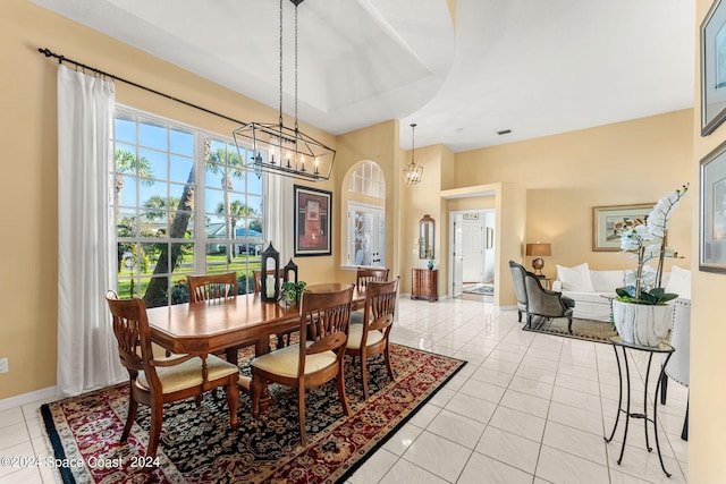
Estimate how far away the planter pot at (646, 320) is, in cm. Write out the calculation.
Opposite edges: (613, 320), (671, 320)
Real size: about 32.4 cm
Size in pixels = 671 - 613 = 58 px
Focal length: about 290 px
Distance = focal length * real size / size in pixels = 290 * 32.4 / 58 = 162.0 cm
